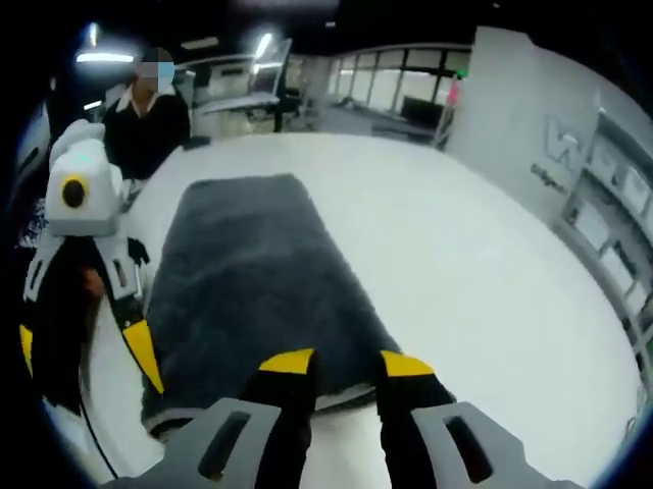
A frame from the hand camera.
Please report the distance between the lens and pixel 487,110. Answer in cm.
167.3 cm
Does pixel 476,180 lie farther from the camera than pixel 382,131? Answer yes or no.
no
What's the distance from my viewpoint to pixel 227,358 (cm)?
11.4 cm
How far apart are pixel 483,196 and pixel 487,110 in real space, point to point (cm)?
225.9 cm
